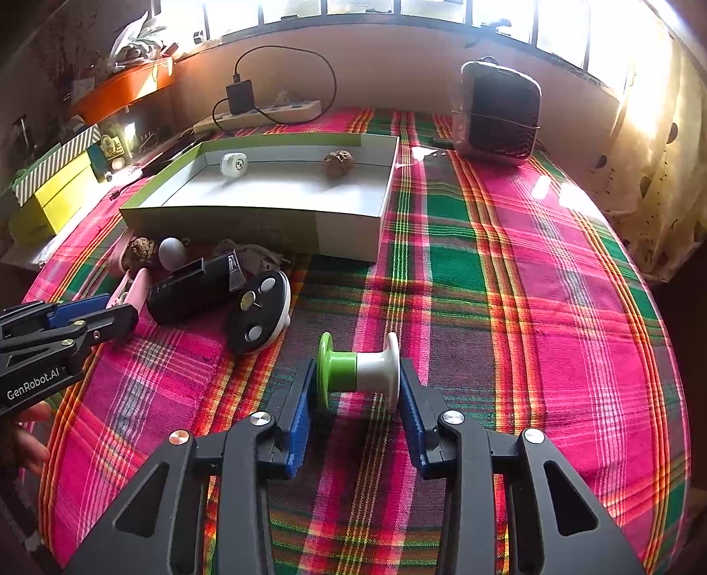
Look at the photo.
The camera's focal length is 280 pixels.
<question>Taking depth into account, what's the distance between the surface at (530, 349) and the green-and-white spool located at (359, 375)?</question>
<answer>Roughly 4.1 in.</answer>
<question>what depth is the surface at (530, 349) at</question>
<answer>Roughly 5.1 in.</answer>
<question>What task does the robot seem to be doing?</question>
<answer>Picking up and sorting small objects</answer>
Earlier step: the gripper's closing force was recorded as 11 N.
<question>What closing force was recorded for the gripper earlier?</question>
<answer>11 N</answer>
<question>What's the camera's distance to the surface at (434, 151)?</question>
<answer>Roughly 12.1 in.</answer>
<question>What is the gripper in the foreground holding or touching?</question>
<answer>A green and white spool-shaped object</answer>
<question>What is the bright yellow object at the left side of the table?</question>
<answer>It is a yellow box.</answer>
